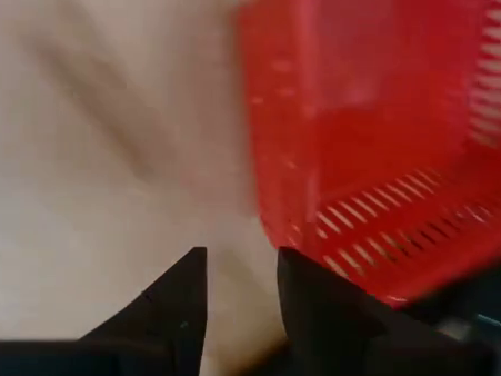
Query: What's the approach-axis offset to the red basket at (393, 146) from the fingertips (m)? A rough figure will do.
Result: Approx. 0.06 m
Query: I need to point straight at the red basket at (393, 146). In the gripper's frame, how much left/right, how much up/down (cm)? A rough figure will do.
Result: 7 cm to the right, 2 cm up
